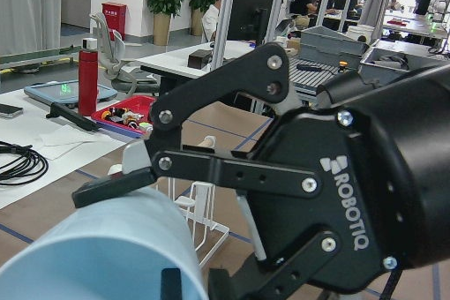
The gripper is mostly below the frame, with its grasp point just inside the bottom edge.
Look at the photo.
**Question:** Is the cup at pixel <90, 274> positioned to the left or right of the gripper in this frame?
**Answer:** left

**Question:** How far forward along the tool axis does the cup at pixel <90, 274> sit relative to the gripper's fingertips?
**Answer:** 3.9cm

